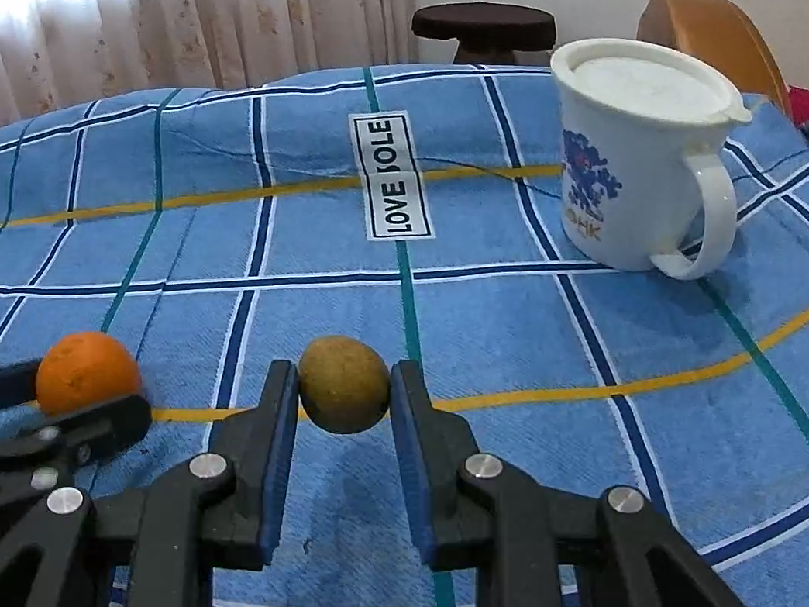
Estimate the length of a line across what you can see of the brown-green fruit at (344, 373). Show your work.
Physical span: about 2.8 cm
Edge pixels: (344, 336), (344, 434)
Span in the image = 434 - 336 = 98 px
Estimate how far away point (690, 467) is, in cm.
12.3
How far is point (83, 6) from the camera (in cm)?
99.9
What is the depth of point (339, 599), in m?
0.112
